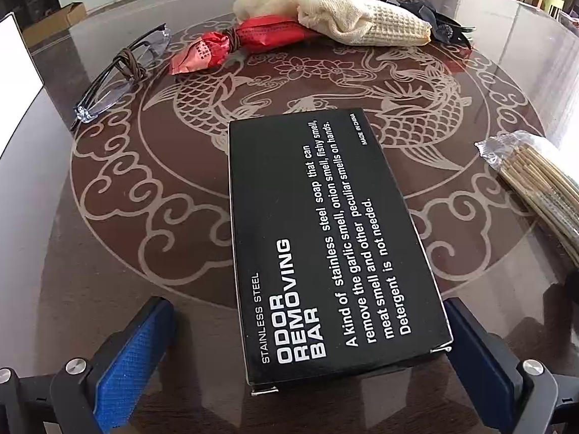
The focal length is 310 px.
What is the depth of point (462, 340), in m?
0.086
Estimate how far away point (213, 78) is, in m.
0.207
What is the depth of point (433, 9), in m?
0.246
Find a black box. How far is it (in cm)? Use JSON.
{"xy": [337, 288], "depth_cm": 8.5}
